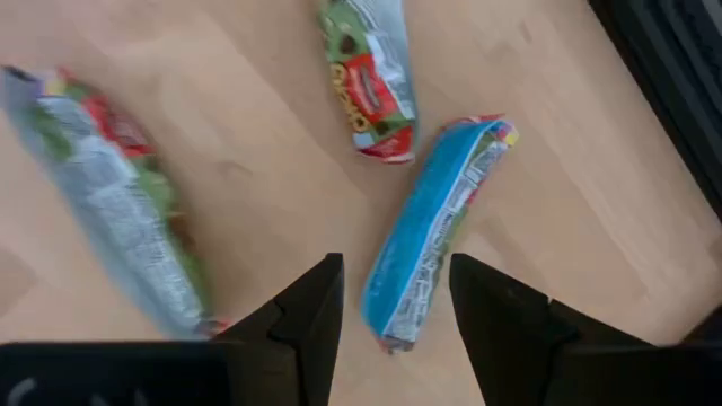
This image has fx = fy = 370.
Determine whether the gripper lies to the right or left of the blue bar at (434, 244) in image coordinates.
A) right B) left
B) left
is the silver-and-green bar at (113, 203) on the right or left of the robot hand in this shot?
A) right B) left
B) left
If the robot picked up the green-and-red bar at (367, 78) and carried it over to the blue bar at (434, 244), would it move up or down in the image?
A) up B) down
B) down
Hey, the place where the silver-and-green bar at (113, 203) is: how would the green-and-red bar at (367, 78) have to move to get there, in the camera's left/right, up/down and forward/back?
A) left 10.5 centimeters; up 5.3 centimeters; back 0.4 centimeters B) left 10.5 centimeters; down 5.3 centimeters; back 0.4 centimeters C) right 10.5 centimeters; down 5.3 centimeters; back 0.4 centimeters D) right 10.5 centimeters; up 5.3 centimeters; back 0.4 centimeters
B) left 10.5 centimeters; down 5.3 centimeters; back 0.4 centimeters
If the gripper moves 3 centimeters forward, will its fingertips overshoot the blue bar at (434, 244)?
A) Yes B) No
B) No
